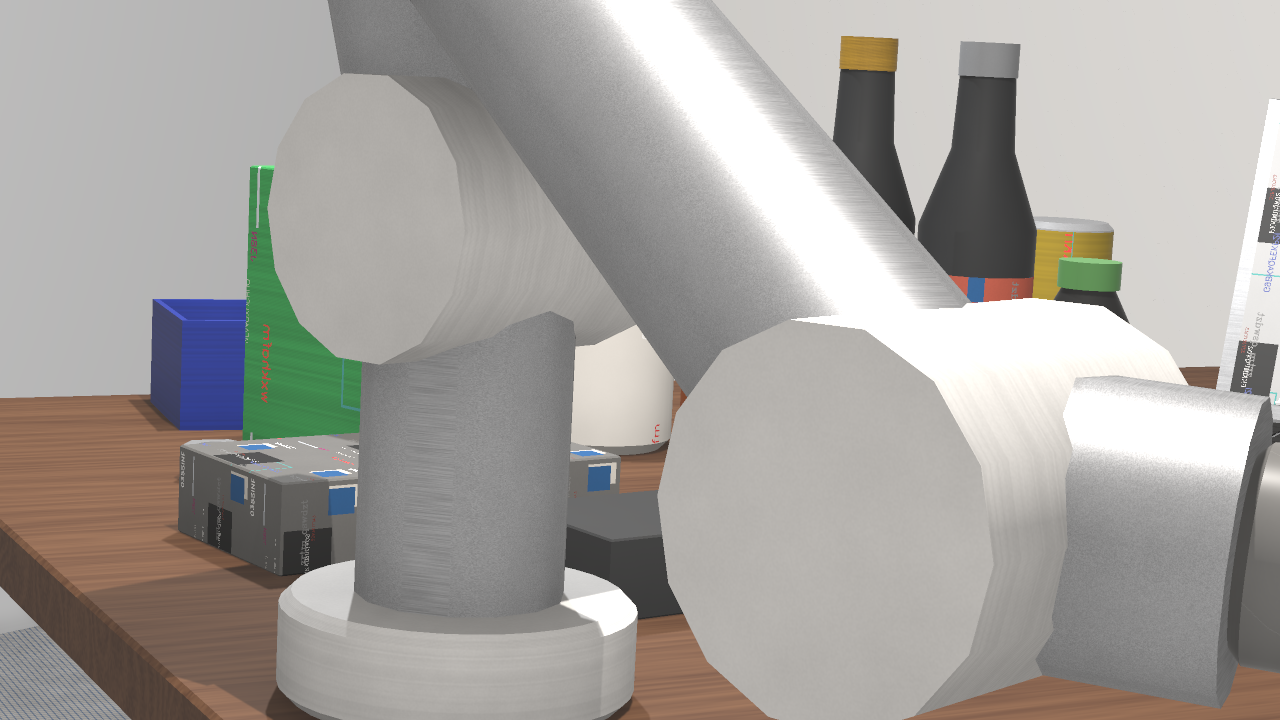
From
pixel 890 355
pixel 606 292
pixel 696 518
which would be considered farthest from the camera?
pixel 606 292

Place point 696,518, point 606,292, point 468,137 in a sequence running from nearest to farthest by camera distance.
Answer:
point 696,518, point 468,137, point 606,292

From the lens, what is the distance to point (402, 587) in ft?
2.454

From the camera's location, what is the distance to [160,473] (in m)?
1.138

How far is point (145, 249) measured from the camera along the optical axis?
3.904m

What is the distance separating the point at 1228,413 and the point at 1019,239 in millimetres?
651

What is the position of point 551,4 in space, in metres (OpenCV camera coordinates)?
(-0.024, -0.098, 0.639)

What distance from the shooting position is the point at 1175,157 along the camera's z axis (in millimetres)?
3755

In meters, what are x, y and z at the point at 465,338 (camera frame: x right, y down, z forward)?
(-0.055, -0.007, 0.726)

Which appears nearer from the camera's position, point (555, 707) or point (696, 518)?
point (696, 518)

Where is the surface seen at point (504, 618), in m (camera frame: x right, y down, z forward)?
(-0.044, 0.084, 0.748)

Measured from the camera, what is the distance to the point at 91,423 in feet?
4.161

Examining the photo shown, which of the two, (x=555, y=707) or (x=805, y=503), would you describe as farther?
(x=555, y=707)

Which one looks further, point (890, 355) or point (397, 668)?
point (397, 668)

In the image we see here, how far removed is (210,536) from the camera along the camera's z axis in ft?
3.230

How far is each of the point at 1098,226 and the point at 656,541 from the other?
670 mm

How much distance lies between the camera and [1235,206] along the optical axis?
3704 millimetres

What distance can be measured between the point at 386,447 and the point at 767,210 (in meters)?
0.222

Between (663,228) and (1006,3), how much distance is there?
3.427 metres

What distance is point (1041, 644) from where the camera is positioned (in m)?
0.511

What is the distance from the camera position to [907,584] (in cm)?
49.2

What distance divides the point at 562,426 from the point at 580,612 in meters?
0.062

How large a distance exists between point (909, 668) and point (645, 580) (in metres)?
0.406
